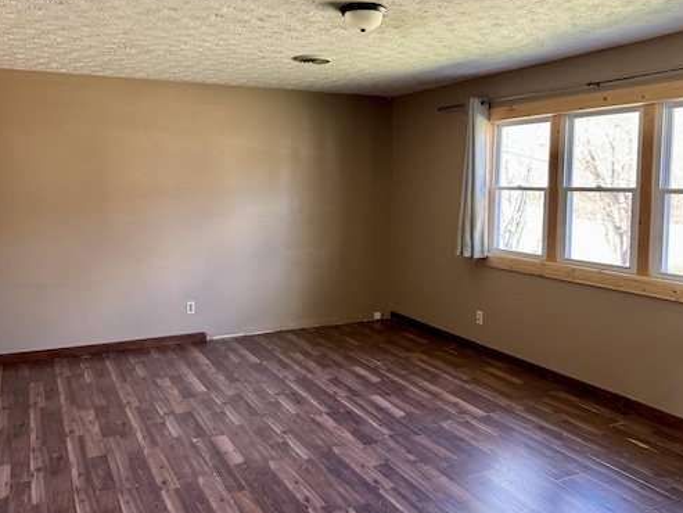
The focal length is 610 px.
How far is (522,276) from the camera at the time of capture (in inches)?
190

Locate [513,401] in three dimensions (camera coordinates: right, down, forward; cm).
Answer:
(117, 98, 415)

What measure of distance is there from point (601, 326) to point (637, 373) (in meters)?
0.39

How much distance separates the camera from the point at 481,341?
5.32m

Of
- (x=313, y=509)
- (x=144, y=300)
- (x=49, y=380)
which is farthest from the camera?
(x=144, y=300)

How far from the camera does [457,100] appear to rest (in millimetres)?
5404

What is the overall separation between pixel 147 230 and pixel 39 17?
2.38 metres

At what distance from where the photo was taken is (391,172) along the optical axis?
6432 mm

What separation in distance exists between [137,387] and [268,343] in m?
1.46

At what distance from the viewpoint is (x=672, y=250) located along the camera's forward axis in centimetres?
376

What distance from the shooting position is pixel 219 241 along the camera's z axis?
571 centimetres

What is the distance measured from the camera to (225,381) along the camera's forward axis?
4.56 meters

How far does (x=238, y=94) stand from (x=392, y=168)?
178 cm

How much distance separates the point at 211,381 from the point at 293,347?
3.64ft

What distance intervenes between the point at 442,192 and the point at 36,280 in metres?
3.59

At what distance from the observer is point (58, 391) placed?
4325 mm

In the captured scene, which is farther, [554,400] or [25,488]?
[554,400]

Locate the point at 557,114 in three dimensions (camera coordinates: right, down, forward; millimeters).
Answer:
(1577, -1036, 4413)

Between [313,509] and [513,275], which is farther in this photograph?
[513,275]

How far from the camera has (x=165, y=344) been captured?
5.53 meters

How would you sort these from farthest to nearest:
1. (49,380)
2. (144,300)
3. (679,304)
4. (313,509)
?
(144,300), (49,380), (679,304), (313,509)

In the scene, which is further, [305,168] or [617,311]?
[305,168]

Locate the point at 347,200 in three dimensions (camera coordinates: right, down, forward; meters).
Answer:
(0.06, -0.58, 6.28)
